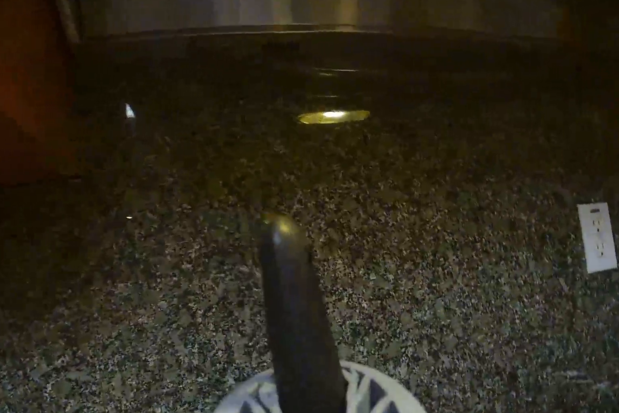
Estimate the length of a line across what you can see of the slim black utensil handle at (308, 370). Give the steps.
True size ≈ 1.8 cm
Edges: (274, 378), (340, 364)
Size in pixels = √((340 − 274)² + (378 − 364)²) = 67 px
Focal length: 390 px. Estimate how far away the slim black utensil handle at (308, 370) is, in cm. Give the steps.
Depth = focal length × true size / size in pixels = 390 × 1.8 / 67 = 10.5 cm
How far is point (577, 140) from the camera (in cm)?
61.2
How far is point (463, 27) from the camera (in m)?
0.523
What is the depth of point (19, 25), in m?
0.304
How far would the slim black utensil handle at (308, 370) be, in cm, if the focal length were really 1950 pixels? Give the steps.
Depth = focal length × true size / size in pixels = 1950 × 1.8 / 67 = 52.4 cm
